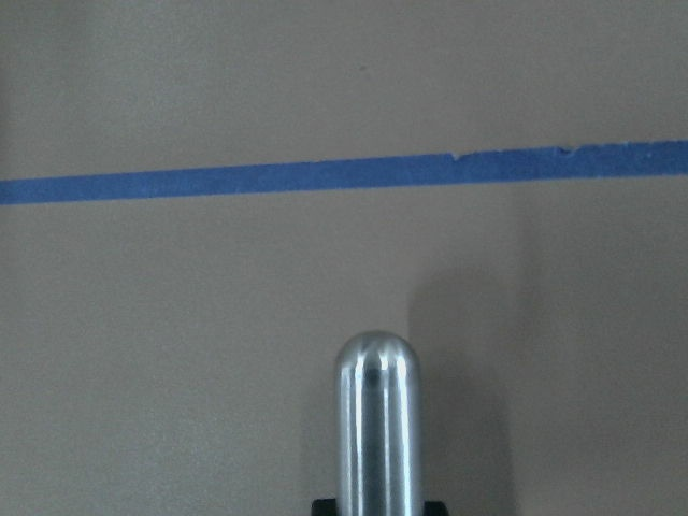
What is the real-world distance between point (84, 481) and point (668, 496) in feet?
0.689

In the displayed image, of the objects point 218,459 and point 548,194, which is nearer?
point 548,194

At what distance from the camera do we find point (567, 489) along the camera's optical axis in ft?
0.501

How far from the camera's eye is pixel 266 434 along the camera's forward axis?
0.180 meters

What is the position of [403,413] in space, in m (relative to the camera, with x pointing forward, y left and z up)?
(0.131, -0.015, -0.040)

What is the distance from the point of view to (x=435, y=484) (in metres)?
0.163

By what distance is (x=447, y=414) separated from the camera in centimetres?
16.1

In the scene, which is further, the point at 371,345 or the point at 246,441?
the point at 246,441

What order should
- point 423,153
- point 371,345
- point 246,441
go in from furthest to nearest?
point 246,441 → point 423,153 → point 371,345

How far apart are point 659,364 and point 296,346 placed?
0.113 metres

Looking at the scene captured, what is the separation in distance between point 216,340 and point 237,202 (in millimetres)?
51

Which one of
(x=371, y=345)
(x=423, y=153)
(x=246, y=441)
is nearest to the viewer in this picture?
(x=371, y=345)

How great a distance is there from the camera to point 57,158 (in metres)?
0.196

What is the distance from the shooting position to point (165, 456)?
19.2 cm

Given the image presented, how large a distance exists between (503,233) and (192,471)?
0.142 m

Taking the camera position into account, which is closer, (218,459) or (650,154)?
(650,154)

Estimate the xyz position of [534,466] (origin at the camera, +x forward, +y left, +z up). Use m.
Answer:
(0.154, -0.059, -0.063)

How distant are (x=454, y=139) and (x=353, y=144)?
0.033 metres

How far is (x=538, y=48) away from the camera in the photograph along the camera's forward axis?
14.9 cm

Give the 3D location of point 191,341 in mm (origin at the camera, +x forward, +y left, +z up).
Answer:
(186, 57, -30)

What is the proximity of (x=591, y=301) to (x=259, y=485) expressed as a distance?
5.11 inches

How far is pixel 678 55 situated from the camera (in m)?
0.140

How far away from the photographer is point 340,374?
5.47 inches
